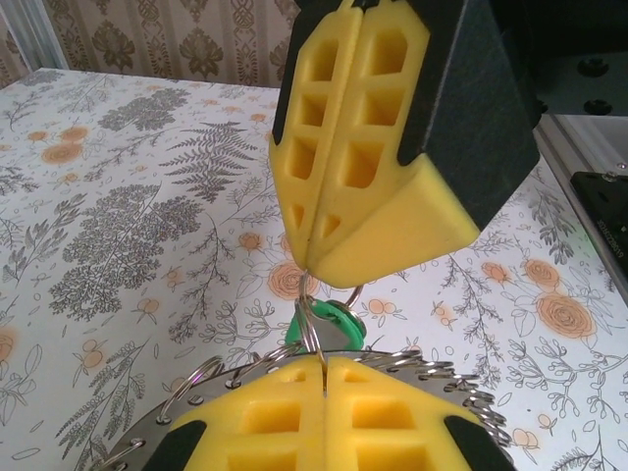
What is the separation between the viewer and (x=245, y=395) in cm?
7.2

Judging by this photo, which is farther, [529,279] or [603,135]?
[603,135]

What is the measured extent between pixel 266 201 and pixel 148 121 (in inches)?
8.63

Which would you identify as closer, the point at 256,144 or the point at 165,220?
the point at 165,220

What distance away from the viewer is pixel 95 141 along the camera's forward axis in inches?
16.86

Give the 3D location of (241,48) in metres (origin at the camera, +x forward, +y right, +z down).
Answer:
(0.571, -0.113, -0.282)

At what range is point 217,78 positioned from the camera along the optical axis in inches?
23.92

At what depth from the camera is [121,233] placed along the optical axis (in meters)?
0.324

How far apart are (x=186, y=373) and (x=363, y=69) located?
216mm

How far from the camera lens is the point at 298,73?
10.1cm

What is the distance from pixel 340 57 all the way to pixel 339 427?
0.253 ft

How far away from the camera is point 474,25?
2.70 inches

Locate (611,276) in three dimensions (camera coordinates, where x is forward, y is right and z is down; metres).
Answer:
(0.310, 0.242, 0.033)

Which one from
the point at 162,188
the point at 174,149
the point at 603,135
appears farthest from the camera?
the point at 603,135

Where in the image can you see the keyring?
[432,365]

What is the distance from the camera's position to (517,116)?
0.289 ft

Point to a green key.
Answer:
[334, 322]

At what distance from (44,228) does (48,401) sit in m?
0.166

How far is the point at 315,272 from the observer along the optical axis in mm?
92
